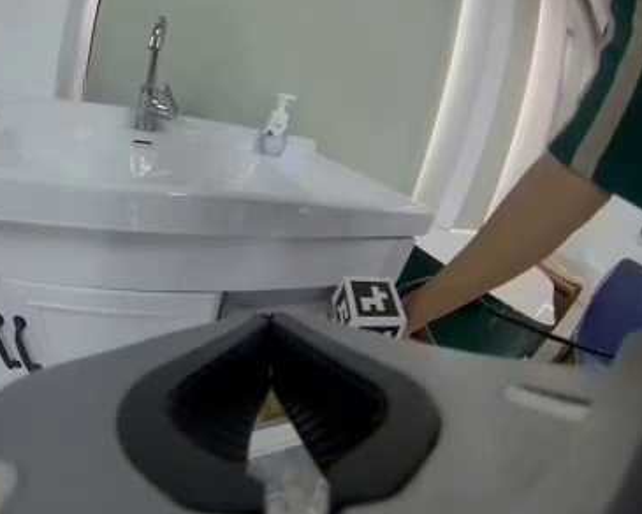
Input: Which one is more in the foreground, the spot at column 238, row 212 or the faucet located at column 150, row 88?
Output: spot at column 238, row 212
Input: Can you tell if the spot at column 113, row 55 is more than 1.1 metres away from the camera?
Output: no
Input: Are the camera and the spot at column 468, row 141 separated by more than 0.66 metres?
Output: yes
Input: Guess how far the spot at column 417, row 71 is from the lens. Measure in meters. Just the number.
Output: 1.014
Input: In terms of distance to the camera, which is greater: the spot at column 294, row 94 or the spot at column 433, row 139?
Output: spot at column 433, row 139
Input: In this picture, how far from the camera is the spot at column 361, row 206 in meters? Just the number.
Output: 0.349
